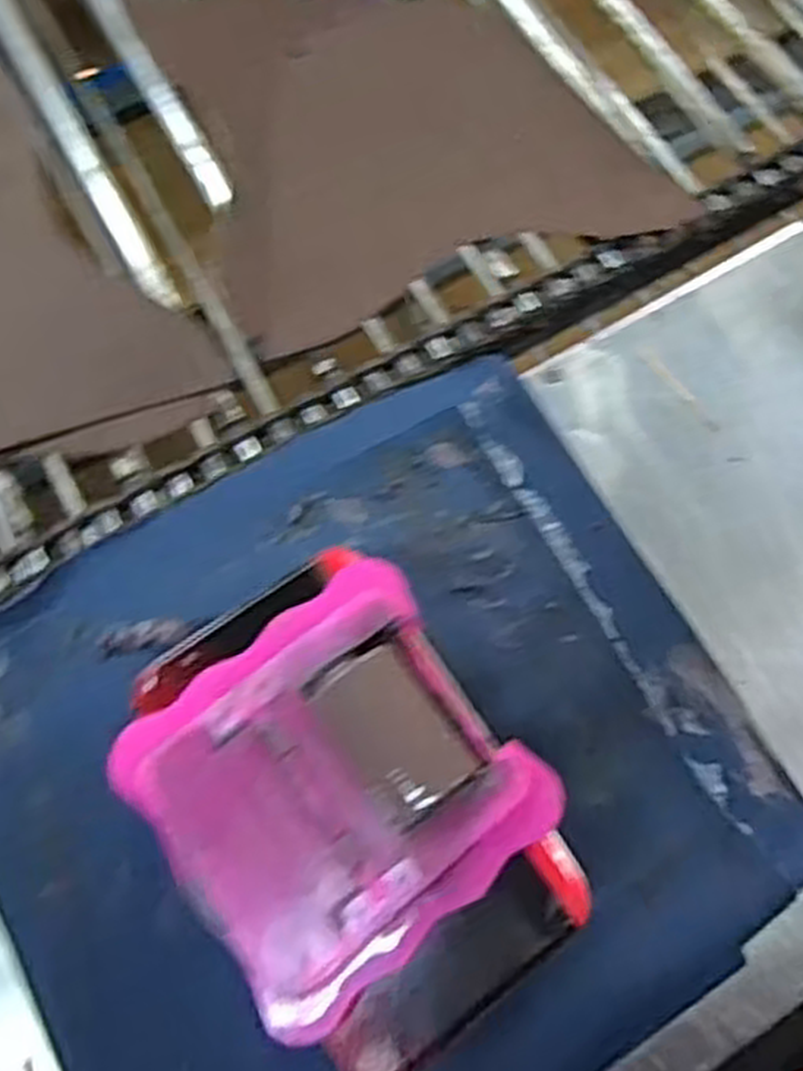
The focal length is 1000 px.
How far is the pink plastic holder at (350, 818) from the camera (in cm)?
31.7
